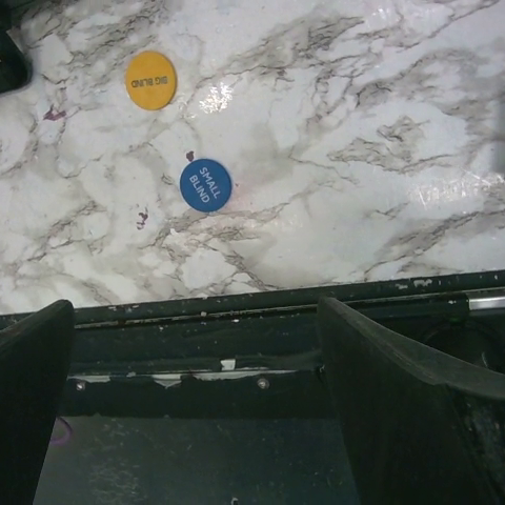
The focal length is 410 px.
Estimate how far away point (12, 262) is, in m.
0.492
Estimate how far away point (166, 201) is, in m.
0.399
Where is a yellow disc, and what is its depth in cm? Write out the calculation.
Pixel: (150, 74)
Edges: (151, 52), (151, 109)
Size in pixels = 109 - 52 = 57 px
Actual size ≈ 4.7 cm
Distance from the camera = focal length · actual size / size in pixels = 410 · 4.7 / 57 = 33.8 cm
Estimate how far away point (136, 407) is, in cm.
50.7
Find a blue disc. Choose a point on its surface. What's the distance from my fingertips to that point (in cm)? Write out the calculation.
Where the fingertips would meet: at (195, 309), depth ≈ 14.9 cm
Blue disc: at (204, 179), depth ≈ 37.6 cm
Forward = object depth - fingertip depth = 37.6 - 14.9 = 22.7 cm
Right of the fingertips ≈ 0.0 cm
Down from the fingertips ≈ -8.9 cm
Total distance = √(forward² + right² + down²) = √(22.7² + 0.0² + (-8.9)²) = 24.4 cm
